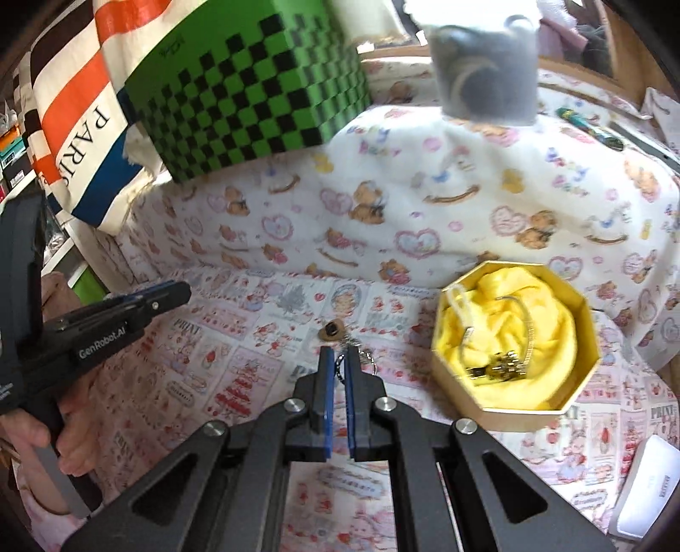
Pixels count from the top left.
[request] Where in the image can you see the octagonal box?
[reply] x=518, y=339
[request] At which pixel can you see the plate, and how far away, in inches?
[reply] No plate in this image
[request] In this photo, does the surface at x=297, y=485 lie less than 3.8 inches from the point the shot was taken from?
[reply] No
